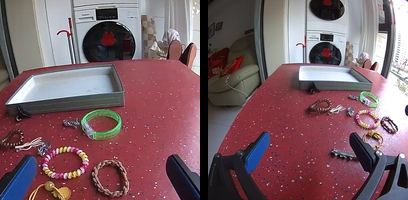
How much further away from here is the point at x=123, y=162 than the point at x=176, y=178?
130 millimetres farther.

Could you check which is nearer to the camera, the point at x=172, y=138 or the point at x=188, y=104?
The point at x=172, y=138 is closest.

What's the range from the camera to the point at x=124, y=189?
165 millimetres from the camera.

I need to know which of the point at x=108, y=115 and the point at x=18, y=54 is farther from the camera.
Probably the point at x=18, y=54.

